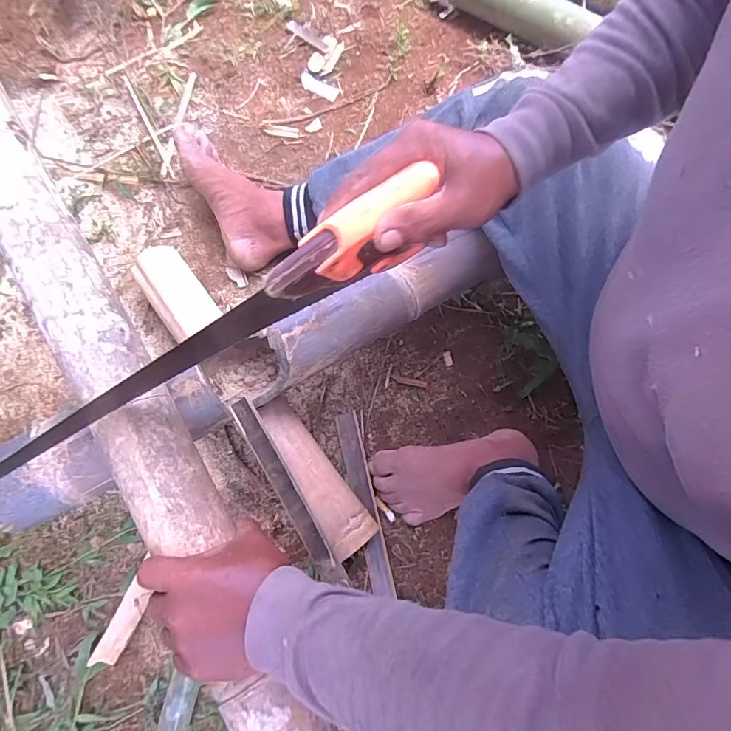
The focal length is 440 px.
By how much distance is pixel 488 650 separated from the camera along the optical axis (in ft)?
0.761

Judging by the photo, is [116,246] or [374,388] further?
[116,246]

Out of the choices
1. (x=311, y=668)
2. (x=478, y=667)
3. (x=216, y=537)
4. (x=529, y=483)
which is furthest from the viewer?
(x=529, y=483)

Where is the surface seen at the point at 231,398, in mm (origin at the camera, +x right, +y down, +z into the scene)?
(-166, 41, 542)

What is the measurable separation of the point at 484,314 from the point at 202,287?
42.0 cm

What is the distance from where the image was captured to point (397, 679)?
24.0 centimetres

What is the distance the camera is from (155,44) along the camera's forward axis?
30.63 inches

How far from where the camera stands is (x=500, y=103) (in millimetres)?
475

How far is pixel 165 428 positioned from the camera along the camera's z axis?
0.400 m

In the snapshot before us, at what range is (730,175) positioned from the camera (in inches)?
7.54

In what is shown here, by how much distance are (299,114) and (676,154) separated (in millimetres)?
644

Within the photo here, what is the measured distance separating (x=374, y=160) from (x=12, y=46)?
0.906 m

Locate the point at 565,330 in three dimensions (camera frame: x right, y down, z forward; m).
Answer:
(0.200, -0.035, 0.438)

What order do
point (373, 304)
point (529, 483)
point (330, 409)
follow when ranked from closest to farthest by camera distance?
point (529, 483)
point (373, 304)
point (330, 409)

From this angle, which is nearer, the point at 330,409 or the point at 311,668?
the point at 311,668

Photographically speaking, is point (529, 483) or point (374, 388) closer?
point (529, 483)

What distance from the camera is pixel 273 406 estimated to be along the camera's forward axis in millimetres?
561

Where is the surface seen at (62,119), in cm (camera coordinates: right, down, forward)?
(-51.2, -41.6, 74.1)

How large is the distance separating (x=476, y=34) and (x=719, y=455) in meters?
0.841

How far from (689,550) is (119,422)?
460 millimetres

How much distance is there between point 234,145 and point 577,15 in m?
0.575

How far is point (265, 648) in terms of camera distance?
0.314 m

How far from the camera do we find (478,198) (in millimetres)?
293
